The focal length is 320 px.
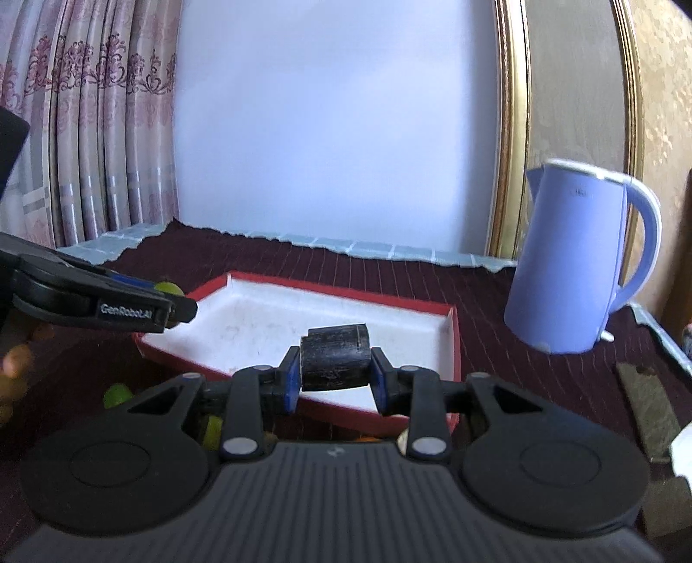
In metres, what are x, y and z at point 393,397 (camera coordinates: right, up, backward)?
(0.017, -0.036, -0.091)

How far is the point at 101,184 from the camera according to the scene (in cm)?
89.8

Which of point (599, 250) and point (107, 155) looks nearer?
point (599, 250)

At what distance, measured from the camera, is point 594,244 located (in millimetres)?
280

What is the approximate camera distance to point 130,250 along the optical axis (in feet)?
2.110

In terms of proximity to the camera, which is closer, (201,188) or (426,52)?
(426,52)

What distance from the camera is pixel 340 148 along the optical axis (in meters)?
0.916

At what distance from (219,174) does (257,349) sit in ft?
3.193

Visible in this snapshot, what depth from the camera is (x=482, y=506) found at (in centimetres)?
3.9

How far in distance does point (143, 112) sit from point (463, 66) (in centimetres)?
117.0

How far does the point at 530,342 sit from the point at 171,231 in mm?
839

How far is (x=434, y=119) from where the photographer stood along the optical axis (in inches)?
30.75

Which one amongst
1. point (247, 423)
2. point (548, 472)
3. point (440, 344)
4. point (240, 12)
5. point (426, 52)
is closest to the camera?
point (548, 472)

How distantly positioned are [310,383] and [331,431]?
135 mm

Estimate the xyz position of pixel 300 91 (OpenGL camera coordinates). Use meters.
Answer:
(-0.111, 0.581, -0.897)

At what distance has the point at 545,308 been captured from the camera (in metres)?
0.328

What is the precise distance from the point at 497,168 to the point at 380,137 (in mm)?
346

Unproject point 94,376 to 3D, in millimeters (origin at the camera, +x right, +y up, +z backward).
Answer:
(-257, -108, -260)

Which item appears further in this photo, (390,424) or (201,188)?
(201,188)

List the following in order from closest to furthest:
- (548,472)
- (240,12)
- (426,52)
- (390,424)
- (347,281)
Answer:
(548,472) < (390,424) < (347,281) < (426,52) < (240,12)

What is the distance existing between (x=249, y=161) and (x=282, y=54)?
0.397 m

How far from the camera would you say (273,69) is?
2.956 ft

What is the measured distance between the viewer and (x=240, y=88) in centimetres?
96.9
